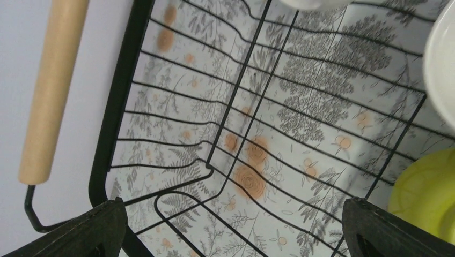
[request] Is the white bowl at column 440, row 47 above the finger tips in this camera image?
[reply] yes
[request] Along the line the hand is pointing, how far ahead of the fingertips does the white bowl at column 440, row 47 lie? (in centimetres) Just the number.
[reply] 7.5
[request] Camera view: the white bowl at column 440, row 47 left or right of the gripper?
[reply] right
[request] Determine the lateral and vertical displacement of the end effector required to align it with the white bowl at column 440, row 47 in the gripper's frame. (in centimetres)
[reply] 12.4 to the right / 5.7 up
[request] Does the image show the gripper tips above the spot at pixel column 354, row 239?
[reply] yes
